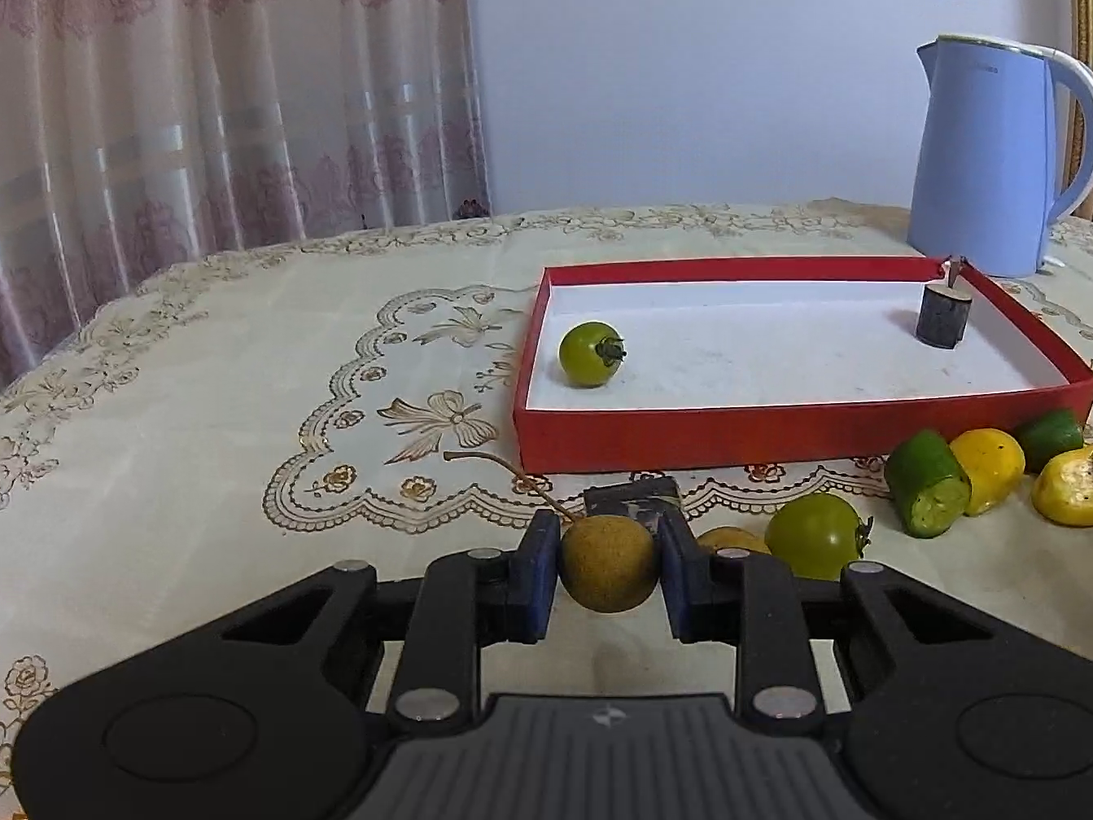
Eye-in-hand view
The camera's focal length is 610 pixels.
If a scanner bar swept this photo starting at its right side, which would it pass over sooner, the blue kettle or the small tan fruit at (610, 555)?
the blue kettle
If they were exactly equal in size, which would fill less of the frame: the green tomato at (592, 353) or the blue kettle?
the blue kettle
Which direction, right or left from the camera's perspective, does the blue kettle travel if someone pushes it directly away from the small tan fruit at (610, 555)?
right
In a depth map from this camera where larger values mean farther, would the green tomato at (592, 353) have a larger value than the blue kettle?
no
